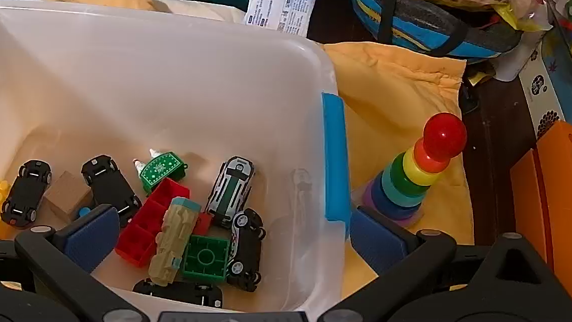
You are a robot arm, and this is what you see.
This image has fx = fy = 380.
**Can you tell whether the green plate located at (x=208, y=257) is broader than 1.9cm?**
yes

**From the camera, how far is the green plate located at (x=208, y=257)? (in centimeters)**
25.9cm

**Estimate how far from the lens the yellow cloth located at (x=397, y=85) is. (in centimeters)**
38.1cm

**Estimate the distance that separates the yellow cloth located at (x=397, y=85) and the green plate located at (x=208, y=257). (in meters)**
0.267m

